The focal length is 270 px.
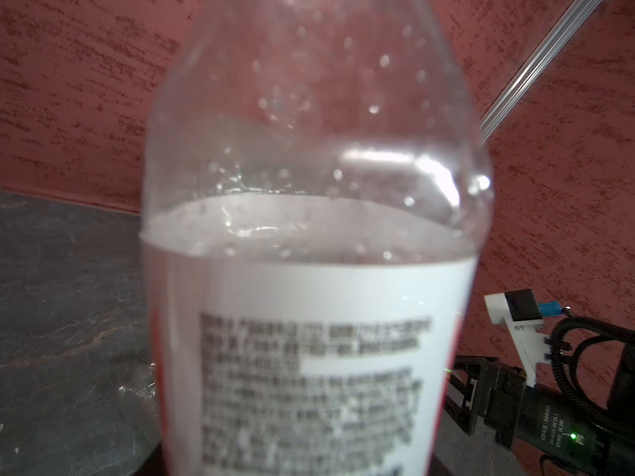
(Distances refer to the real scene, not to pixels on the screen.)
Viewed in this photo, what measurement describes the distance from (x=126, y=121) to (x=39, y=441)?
45.0 centimetres

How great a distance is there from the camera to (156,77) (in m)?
0.43

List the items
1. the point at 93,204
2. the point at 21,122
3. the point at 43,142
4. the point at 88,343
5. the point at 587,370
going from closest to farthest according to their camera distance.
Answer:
the point at 88,343, the point at 21,122, the point at 43,142, the point at 93,204, the point at 587,370

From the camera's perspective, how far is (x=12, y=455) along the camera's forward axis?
23.7 cm

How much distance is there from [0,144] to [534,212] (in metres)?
1.13

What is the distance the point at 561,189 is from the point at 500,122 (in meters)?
0.24

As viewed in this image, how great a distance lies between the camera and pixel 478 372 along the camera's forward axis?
0.921ft

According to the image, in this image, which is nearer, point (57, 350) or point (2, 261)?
point (57, 350)

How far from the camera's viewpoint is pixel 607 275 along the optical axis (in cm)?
62.5

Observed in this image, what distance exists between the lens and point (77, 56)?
1.227 ft

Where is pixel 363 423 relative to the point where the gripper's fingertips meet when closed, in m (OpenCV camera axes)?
(0.020, -0.013, -0.034)

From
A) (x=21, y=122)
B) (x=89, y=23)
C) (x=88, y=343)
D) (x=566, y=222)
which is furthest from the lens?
(x=566, y=222)

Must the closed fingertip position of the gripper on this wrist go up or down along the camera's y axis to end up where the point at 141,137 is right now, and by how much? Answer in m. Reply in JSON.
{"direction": "up", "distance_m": 0.231}

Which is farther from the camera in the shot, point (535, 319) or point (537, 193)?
point (537, 193)

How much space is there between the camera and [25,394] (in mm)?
270

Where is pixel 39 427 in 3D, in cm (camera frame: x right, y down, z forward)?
(-30.2, 19.2, 26.0)

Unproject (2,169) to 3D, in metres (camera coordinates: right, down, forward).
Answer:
(-0.562, -0.115, 0.420)

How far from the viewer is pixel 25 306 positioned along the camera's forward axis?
1.063ft

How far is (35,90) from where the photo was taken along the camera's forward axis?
0.38 meters

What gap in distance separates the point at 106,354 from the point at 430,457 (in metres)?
0.43

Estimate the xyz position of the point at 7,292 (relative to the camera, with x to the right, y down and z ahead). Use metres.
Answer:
(-0.424, 0.070, 0.323)

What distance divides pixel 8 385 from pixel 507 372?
20.95 inches

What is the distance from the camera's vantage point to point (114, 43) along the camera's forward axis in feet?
1.26

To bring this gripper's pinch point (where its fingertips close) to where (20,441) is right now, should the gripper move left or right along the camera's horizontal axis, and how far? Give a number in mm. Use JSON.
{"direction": "left", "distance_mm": 297}

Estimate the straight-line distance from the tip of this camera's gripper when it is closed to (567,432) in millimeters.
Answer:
312

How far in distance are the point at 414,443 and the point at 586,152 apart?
2.860ft

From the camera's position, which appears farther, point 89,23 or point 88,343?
point 89,23
